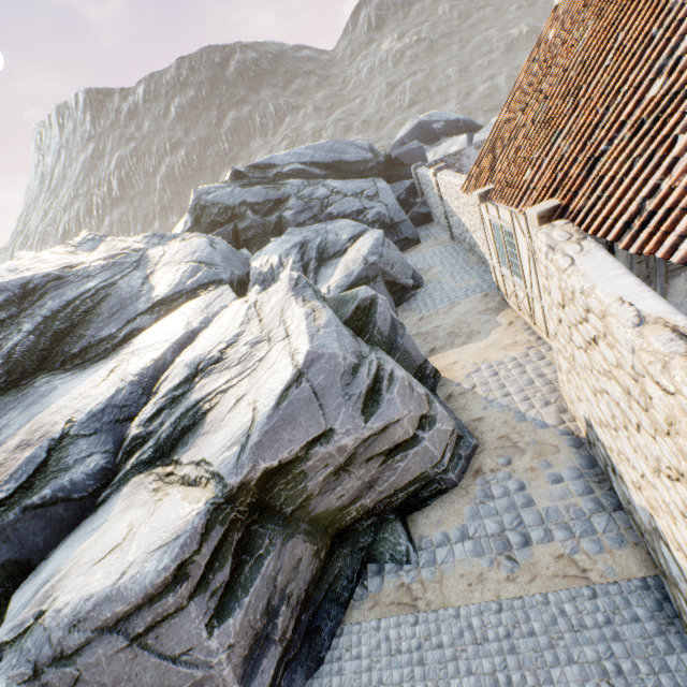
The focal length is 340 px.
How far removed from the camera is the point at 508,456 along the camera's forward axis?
18.1 feet

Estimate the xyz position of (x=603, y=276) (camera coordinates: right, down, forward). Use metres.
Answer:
(2.55, -0.66, 3.37)

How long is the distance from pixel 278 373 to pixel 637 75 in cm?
612

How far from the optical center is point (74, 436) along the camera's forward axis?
6414 mm

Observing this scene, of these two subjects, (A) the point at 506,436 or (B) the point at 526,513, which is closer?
(B) the point at 526,513

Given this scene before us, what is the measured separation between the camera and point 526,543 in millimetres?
4387

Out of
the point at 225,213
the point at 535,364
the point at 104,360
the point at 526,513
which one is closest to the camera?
the point at 526,513

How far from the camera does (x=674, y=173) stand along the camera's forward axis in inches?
136

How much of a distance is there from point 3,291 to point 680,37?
16510 mm

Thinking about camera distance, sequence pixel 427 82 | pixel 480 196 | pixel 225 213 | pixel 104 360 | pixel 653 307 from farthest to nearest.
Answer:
pixel 427 82 > pixel 225 213 > pixel 104 360 > pixel 480 196 > pixel 653 307

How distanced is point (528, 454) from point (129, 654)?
5655 mm

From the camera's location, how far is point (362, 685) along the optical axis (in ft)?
12.8

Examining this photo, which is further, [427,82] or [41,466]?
[427,82]

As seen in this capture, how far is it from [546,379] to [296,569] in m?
5.43

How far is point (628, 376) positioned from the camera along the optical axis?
290cm

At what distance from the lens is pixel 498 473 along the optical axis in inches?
210

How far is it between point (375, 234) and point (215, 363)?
8.85 meters

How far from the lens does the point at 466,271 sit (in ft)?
40.7

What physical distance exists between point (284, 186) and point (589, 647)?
68.6 ft

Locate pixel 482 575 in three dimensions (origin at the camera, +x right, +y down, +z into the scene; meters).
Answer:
(1.74, 2.90, 4.29)

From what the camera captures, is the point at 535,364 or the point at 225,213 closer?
the point at 535,364

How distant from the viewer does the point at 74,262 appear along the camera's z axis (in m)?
13.4

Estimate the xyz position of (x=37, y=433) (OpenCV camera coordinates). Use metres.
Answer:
(-5.89, 1.72, 6.60)
